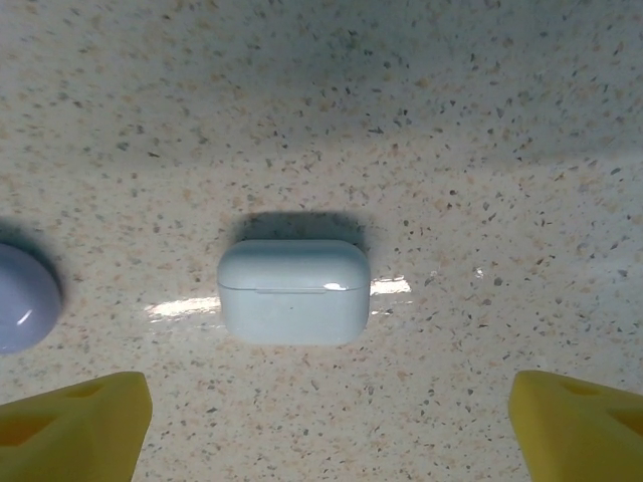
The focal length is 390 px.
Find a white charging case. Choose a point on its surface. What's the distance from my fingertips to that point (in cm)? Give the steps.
Where the fingertips would meet: pixel (328, 391), depth ≈ 9.3 cm
White charging case: pixel (286, 291), depth ≈ 14.8 cm
Ahead = object depth - fingertip depth = 14.8 - 9.3 = 5.5 cm
Right of the fingertips ≈ -1.5 cm
Down from the fingertips ≈ -1.7 cm
Total distance = sqrt(ahead^2 + right^2 + down^2) = sqrt(5.5^2 + (-1.5)^2 + (-1.7)^2) = 5.9 cm
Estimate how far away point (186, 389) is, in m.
0.190
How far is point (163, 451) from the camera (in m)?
0.205
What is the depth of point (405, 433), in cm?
19.3
